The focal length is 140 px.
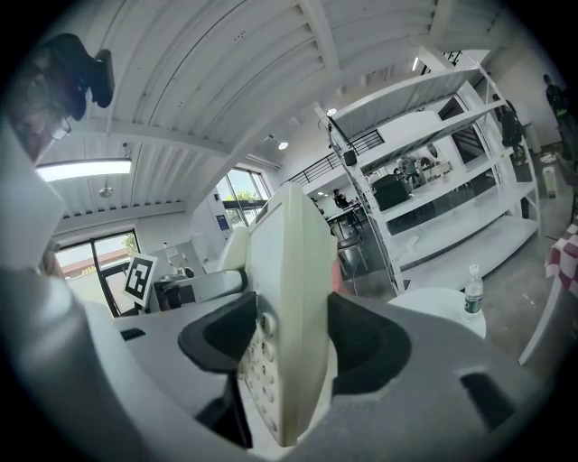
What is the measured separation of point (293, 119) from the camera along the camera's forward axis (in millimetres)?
5776

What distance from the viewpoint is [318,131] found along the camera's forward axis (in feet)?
20.527

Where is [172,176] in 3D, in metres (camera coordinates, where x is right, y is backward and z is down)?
(-2.016, -1.853, -0.861)

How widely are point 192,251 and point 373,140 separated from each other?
8388 millimetres

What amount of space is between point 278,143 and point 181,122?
6.492m

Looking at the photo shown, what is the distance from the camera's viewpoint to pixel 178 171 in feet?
6.051

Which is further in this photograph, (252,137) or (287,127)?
(287,127)

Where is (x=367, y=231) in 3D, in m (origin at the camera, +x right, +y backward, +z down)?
(2.046, -3.270, 0.146)

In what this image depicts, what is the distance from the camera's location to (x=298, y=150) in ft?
22.867

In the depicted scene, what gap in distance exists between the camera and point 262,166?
6.928m

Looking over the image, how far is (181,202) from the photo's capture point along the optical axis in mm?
2709

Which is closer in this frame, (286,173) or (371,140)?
(371,140)

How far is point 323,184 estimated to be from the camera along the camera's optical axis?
23.093 ft

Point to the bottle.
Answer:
[471, 291]

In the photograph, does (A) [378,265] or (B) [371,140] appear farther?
(B) [371,140]

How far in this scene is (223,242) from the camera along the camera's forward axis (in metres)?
3.408

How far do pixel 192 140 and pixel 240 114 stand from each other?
0.731 meters

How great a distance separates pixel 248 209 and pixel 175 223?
3047mm
